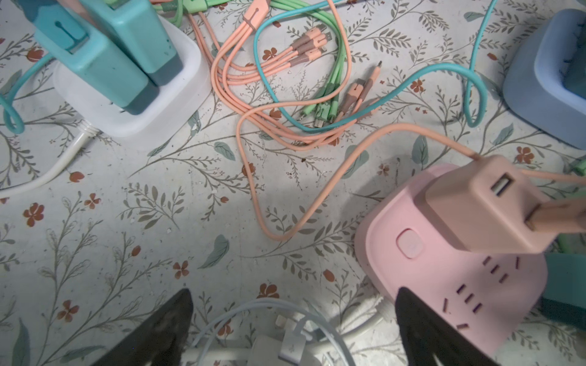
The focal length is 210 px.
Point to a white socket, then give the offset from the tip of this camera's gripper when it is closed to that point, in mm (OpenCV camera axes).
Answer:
(177, 104), offset (-92, -109, 70)

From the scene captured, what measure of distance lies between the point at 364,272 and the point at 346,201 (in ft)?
0.17

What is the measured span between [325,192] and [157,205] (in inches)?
5.36

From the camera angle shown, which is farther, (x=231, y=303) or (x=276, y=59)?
(x=276, y=59)

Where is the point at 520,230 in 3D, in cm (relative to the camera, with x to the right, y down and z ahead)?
(9.9, 1.9, 8.9)

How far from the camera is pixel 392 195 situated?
147mm

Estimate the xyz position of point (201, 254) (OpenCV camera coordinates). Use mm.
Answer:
(-71, 52, 160)

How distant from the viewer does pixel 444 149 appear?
0.18 meters

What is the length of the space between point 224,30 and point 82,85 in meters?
0.13

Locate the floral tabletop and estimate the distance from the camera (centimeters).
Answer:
[95,222], 16.5 centimeters

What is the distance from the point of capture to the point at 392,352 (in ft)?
0.48

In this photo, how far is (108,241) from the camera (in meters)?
0.16

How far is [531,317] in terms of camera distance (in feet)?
0.49

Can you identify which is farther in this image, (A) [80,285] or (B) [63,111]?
(B) [63,111]

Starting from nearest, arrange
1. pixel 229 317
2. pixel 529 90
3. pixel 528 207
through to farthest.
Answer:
pixel 528 207
pixel 229 317
pixel 529 90

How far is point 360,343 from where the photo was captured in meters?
0.15

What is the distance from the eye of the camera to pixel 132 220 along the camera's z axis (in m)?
0.17

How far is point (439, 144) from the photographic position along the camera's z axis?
181 millimetres

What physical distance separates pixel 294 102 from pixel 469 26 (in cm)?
20.3
